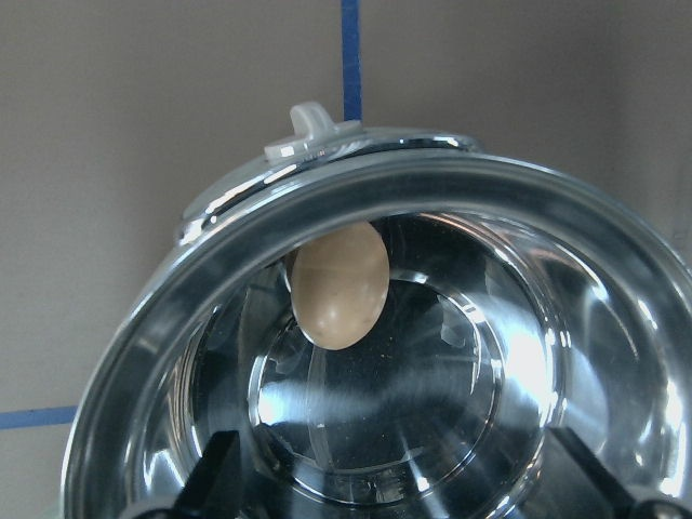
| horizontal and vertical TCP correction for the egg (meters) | left by 0.016 / up by 0.047 |
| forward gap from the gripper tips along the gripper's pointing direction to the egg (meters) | 0.062 |
